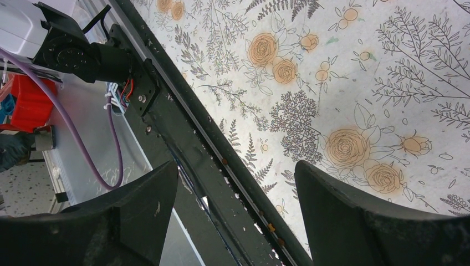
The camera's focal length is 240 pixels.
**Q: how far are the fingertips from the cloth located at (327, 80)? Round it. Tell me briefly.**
Approximately 0.15 meters.

